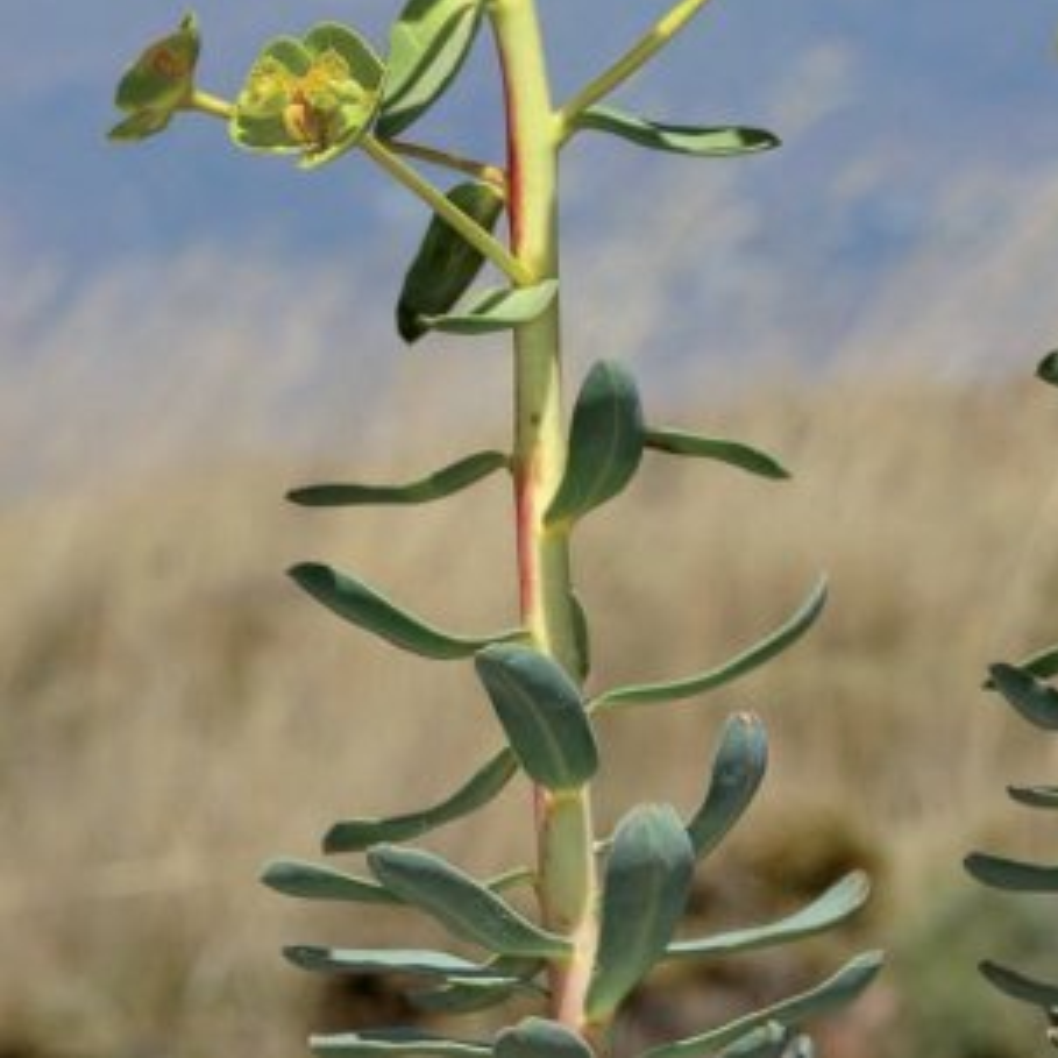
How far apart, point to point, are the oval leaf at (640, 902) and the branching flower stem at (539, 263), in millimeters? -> It's about 62 mm.
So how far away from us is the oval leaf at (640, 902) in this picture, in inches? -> Approximately 18.0 in.
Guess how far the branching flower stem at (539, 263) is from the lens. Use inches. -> Estimated at 18.4 in.
